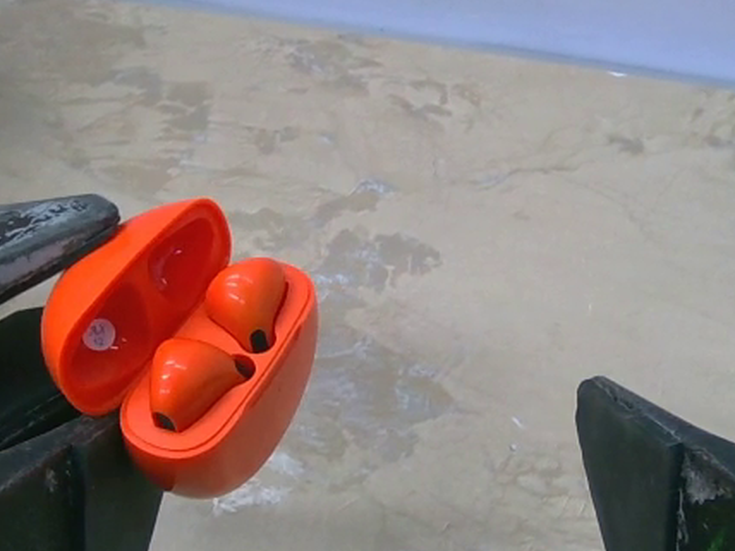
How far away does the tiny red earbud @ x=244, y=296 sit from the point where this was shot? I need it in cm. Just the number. 12.3
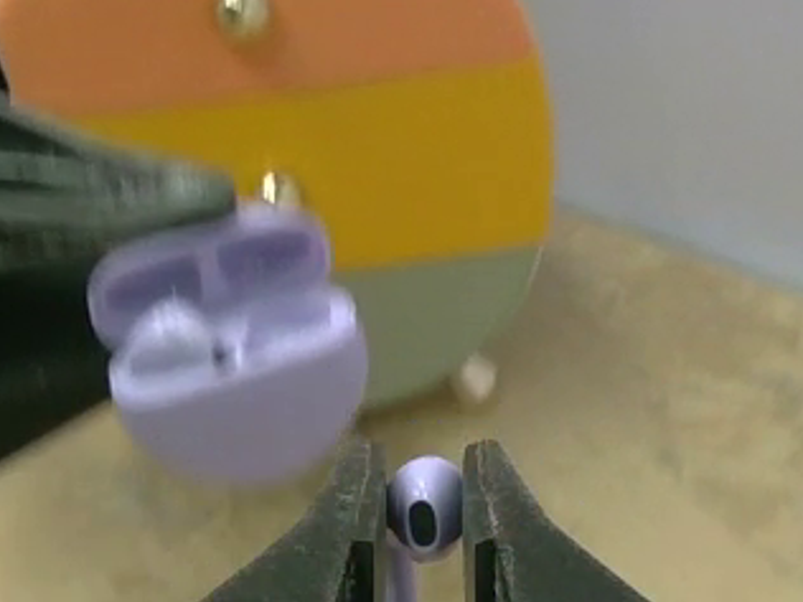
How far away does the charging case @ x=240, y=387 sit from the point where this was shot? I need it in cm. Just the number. 18.5
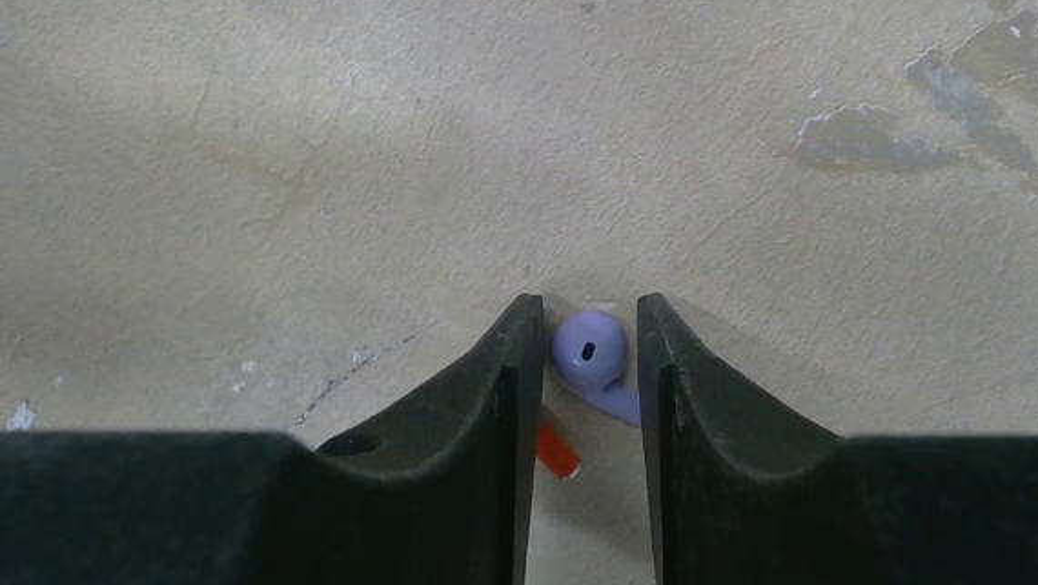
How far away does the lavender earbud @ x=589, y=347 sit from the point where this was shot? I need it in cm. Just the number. 14.9
